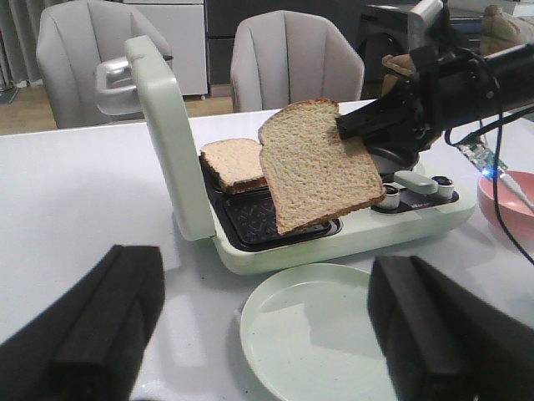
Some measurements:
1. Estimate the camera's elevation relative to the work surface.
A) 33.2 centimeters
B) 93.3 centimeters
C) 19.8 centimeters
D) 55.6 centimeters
A
